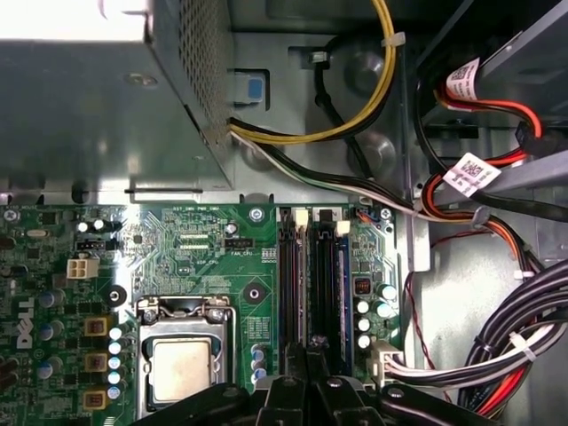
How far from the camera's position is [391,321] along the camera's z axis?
0.190 m

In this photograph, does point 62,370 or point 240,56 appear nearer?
point 62,370

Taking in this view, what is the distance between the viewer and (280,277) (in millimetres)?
192

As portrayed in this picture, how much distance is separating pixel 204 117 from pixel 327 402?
8.9 cm

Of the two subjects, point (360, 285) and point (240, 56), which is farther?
point (240, 56)

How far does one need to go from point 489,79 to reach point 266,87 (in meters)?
0.120

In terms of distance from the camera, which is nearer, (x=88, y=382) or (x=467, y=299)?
(x=88, y=382)

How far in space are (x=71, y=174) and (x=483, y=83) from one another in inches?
7.38

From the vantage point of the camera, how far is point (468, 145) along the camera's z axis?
0.696 ft

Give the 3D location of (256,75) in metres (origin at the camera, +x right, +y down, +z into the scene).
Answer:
(-0.016, -0.087, 0.216)

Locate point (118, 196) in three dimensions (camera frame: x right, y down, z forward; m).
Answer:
(-0.093, -0.012, 0.199)

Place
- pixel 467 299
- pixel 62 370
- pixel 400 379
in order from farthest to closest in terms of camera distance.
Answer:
1. pixel 467 299
2. pixel 62 370
3. pixel 400 379

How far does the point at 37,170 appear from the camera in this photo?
5.81 inches

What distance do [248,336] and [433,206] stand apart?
119mm

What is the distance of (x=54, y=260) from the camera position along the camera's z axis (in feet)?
0.620

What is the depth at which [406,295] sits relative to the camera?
0.207m

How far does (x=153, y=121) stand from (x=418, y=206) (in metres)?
0.144

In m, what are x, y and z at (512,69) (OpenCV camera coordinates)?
(0.094, -0.061, 0.142)

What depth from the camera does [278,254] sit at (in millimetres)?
194

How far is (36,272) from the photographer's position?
0.188 meters

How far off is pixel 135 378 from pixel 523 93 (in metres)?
0.240

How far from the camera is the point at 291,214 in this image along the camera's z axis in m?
0.195

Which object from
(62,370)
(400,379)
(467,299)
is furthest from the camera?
(467,299)
